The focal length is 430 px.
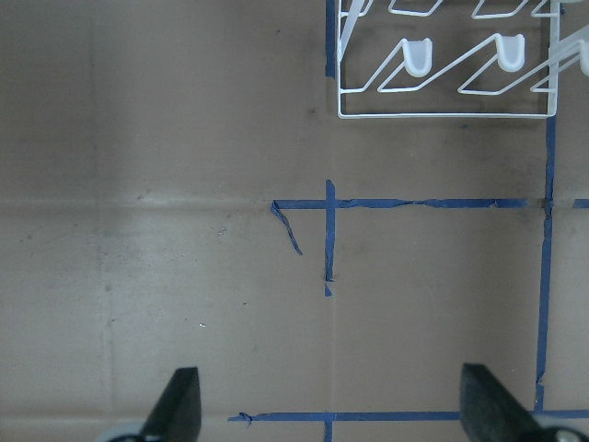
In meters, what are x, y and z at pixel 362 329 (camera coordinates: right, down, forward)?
(0.073, 0.120, 0.475)

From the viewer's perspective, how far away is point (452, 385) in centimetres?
48.1

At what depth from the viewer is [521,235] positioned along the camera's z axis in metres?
0.467

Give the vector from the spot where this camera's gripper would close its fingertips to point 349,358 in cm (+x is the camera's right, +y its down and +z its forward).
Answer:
(4.7, 9.6, 31.8)

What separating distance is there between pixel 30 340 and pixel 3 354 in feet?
0.119

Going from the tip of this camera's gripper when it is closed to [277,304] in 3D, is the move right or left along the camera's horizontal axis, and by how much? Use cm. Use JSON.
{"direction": "left", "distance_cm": 3.3}

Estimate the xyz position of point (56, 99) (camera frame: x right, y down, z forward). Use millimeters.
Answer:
(-255, -129, 454)

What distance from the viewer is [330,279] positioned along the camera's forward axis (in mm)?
471

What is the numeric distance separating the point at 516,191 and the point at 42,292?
53.0 centimetres

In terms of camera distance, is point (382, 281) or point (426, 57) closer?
point (426, 57)

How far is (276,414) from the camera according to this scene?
483 millimetres

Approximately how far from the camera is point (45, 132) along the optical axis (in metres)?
0.456

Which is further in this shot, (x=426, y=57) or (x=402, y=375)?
(x=402, y=375)

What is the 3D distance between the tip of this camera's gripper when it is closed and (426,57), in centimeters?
23.0

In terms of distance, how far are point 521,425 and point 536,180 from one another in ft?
1.372

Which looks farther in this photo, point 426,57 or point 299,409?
point 299,409

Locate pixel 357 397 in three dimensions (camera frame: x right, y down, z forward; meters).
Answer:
(0.069, 0.198, 0.481)

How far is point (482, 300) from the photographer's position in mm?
473

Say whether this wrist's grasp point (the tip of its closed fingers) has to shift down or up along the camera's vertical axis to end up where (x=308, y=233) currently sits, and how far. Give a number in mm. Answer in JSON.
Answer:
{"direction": "up", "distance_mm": 44}

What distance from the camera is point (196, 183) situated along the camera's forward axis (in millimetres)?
462

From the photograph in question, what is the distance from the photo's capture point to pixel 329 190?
1.519ft

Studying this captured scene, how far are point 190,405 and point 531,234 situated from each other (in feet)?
1.457

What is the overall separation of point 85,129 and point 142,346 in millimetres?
244

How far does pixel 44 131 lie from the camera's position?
456 mm

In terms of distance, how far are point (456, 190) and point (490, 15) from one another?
0.606ft
